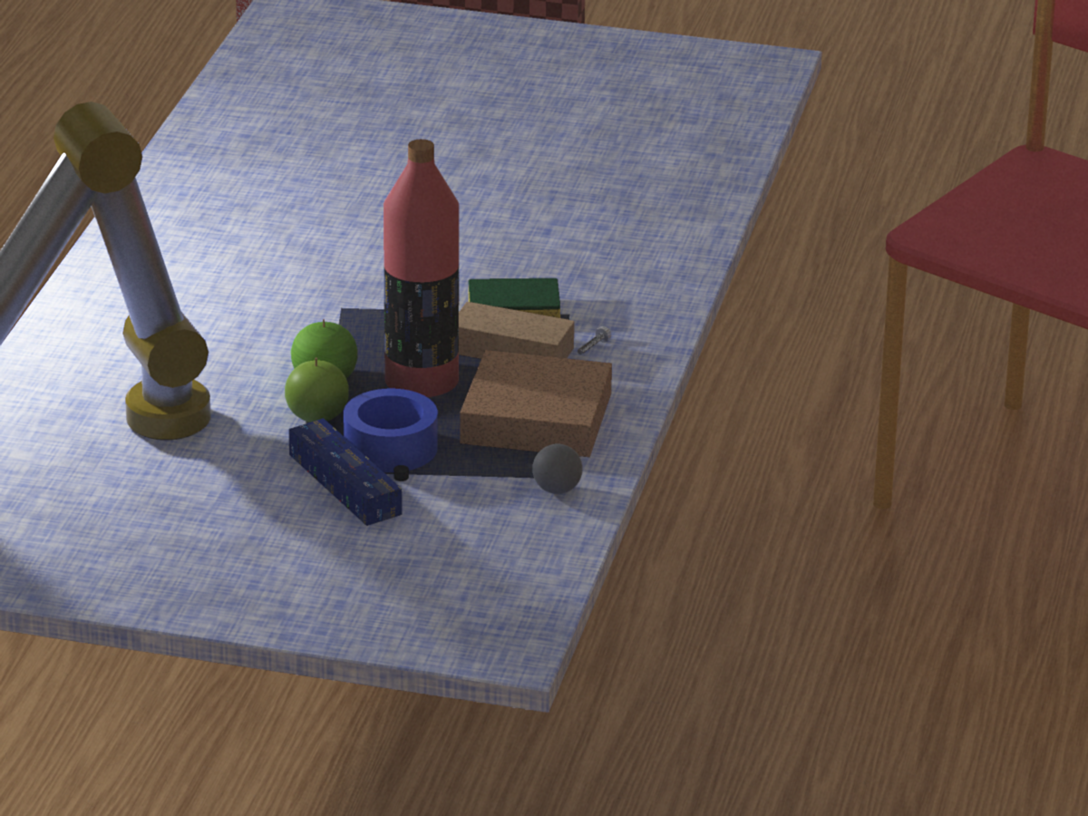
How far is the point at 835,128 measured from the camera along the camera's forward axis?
284.05 inches

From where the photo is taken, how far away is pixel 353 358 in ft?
15.451

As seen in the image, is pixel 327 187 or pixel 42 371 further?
pixel 327 187

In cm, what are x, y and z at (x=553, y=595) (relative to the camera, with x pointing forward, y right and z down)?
(435.4, 1.0, 20.4)

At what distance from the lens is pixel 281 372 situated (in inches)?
187.50

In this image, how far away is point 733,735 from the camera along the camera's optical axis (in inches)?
219.81

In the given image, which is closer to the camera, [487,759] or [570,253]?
[570,253]

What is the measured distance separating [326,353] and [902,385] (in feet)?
6.314

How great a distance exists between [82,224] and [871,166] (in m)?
1.395

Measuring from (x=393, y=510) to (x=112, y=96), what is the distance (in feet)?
9.693

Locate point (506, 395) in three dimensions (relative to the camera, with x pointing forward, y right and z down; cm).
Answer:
(463.7, -4.4, -1.4)

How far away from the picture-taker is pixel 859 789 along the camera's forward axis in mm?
5478

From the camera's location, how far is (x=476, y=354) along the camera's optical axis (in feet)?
15.726

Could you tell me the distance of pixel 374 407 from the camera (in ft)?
15.175

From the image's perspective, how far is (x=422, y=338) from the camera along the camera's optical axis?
467.4 centimetres

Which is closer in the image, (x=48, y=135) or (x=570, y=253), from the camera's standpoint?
(x=570, y=253)

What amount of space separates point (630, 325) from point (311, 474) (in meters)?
0.515
